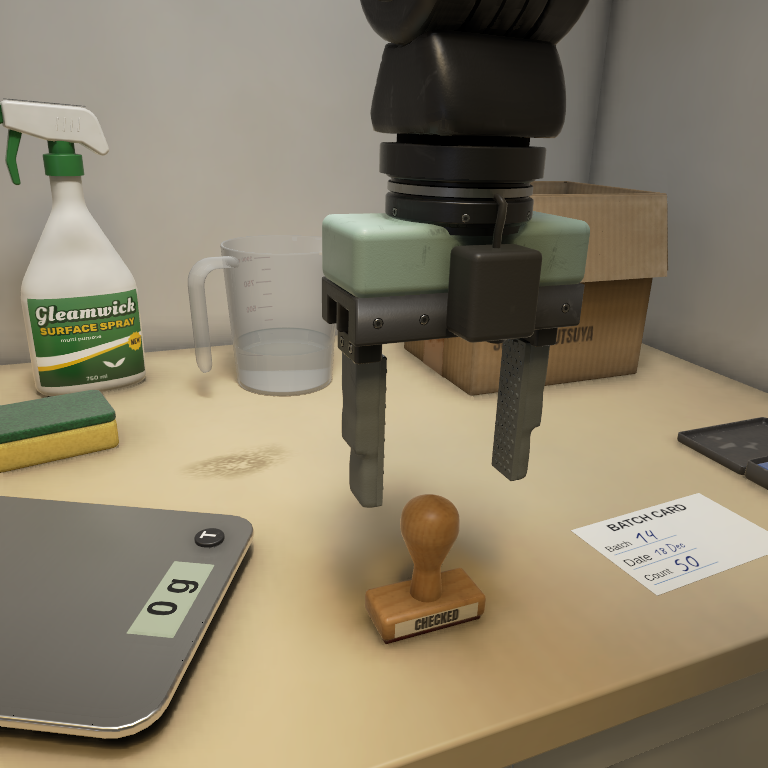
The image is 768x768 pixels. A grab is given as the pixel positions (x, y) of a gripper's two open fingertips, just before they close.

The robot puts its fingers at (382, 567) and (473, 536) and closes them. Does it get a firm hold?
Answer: Yes

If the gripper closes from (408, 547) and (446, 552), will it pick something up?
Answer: No

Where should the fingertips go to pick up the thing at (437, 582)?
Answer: [[386, 546], [468, 554]]

